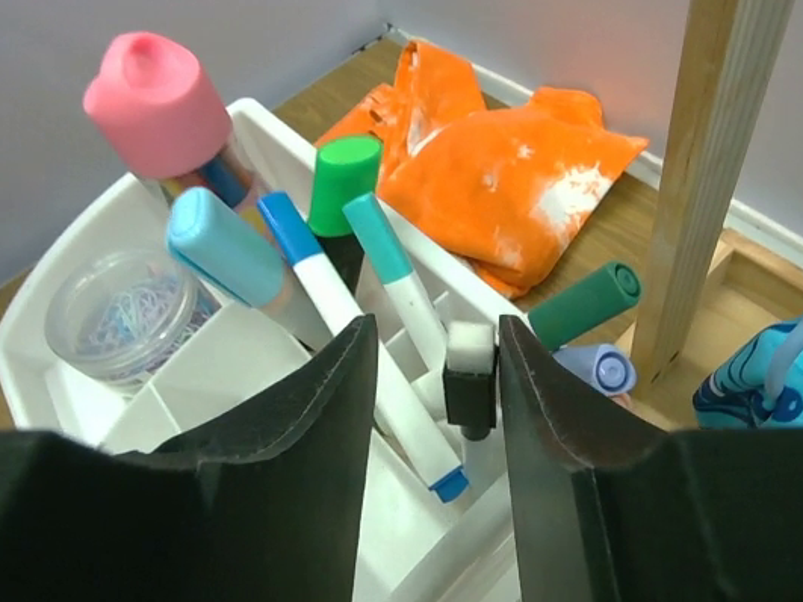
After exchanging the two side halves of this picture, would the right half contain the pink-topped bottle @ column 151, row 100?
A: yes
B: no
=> A
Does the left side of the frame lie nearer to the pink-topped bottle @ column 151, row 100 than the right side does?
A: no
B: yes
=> B
